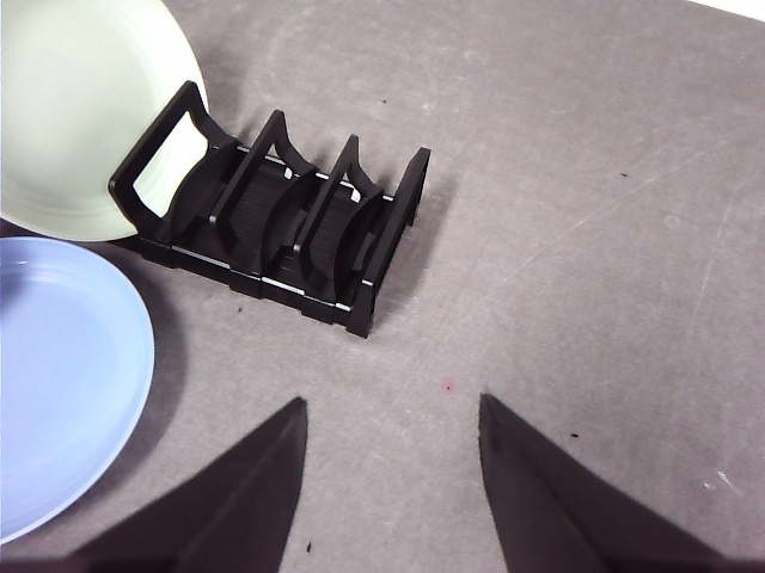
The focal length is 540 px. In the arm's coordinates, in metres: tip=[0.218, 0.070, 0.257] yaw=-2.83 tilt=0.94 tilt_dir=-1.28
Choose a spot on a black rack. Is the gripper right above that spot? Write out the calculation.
Black rack: at (301, 238)
Going straight down, the gripper lands at: (377, 548)
Gap right in the picture ≈ -0.052 m
Gap up in the picture ≈ 0.162 m
Picture right, in the arm's axes = (cos(yaw), sin(yaw)) = (cos(-2.83), sin(-2.83)) = (-0.952, -0.307)
Picture up, in the arm's axes = (-sin(yaw), cos(yaw)) = (0.307, -0.952)
Move = gap right × picture right + gap up × picture up = -0.052 × (-0.952, -0.307) + 0.162 × (0.307, -0.952) = (0.099, -0.138) m
New position = tip + move = (0.218, 0.070) + (0.099, -0.138) = (0.317, -0.068) m
Length of the move = √(0.099² + (-0.138)²) = 0.170 m
Lined up (within 0.02 m)? 0.170 ≥ 0.02, so no
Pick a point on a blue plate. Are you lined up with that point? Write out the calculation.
Blue plate: at (75, 325)
Going straight down, the gripper lands at: (377, 548)
Gap right in the picture ≈ -0.206 m
Gap up in the picture ≈ 0.130 m
Picture right, in the arm's axes = (cos(yaw), sin(yaw)) = (cos(-2.83), sin(-2.83)) = (-0.952, -0.307)
Picture up, in the arm's axes = (-sin(yaw), cos(yaw)) = (0.307, -0.952)
Move = gap right × picture right + gap up × picture up = -0.206 × (-0.952, -0.307) + 0.130 × (0.307, -0.952) = (0.236, -0.061) m
New position = tip + move = (0.218, 0.070) + (0.236, -0.061) = (0.454, 0.009) m
Length of the move = √(0.236² + (-0.061)²) = 0.244 m
Lined up (within 0.02 m)? 0.244 ≥ 0.02, so no
